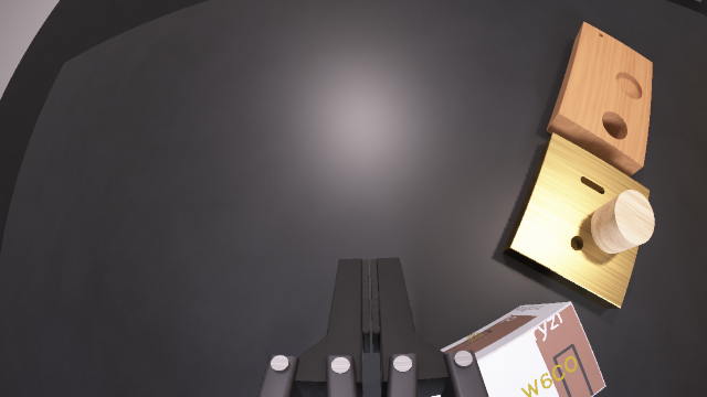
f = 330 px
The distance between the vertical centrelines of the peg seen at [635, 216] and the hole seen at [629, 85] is 139 mm.
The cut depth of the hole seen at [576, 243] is 10 mm.
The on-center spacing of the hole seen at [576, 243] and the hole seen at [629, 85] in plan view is 162 mm.
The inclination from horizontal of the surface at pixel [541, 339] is 0°.
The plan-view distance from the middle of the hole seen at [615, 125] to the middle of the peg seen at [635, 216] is 84 mm.
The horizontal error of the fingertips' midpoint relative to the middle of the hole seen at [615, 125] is 220 mm.
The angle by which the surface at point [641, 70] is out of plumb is 90°.
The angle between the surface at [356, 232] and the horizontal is 0°.
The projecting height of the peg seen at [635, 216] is 33 mm.
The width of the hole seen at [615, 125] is 26 mm.
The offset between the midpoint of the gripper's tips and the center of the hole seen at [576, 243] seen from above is 135 mm.
